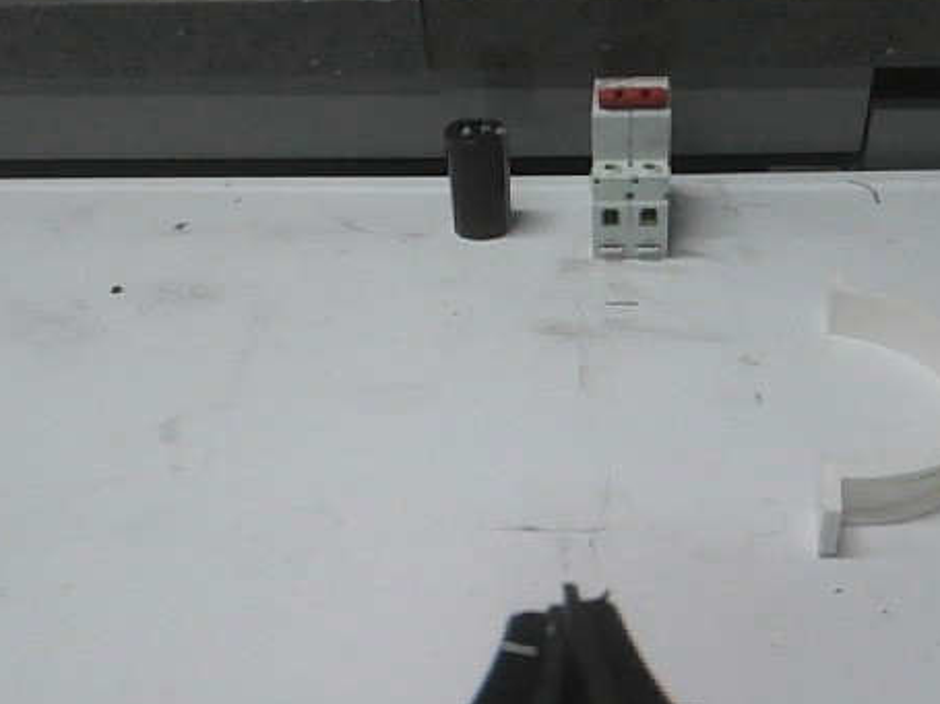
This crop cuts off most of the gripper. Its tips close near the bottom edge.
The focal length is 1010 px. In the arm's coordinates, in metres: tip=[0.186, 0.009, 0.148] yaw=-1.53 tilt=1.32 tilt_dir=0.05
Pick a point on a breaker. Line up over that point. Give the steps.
Breaker: at (633, 170)
Going straight down, the gripper lands: below the image
Offset right in the image: about 0.031 m
Offset up in the image: about 0.357 m
Image right, in the arm's axes = (cos(yaw), sin(yaw)) = (cos(-1.53), sin(-1.53)) = (0.041, -0.999)
Image up, in the arm's axes = (-sin(yaw), cos(yaw)) = (0.999, 0.041)
Move = offset right * image right + offset up * image up = 0.031 * (0.041, -0.999) + 0.357 * (0.999, 0.041) = (0.358, -0.016) m
Goal = tip + move = (0.186, 0.009) + (0.358, -0.016) = (0.544, -0.007) m
Distance to move = sqrt(0.358^2 + (-0.016)^2) = 0.358 m
Lined up to begin with (within 0.02 m)? 0.358 >= 0.02, so no
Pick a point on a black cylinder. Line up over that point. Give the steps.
Black cylinder: at (478, 176)
Going straight down, the gripper lands: below the image
Offset right in the image: about -0.041 m
Offset up in the image: about 0.379 m
Image right, in the arm's axes = (cos(yaw), sin(yaw)) = (cos(-1.53), sin(-1.53)) = (0.041, -0.999)
Image up, in the arm's axes = (-sin(yaw), cos(yaw)) = (0.999, 0.041)
Move = offset right * image right + offset up * image up = -0.041 * (0.041, -0.999) + 0.379 * (0.999, 0.041) = (0.377, 0.056) m
Goal = tip + move = (0.186, 0.009) + (0.377, 0.056) = (0.563, 0.065) m
Distance to move = sqrt(0.377^2 + 0.056^2) = 0.381 m
Lined up to begin with (within 0.02 m)? 0.381 >= 0.02, so no
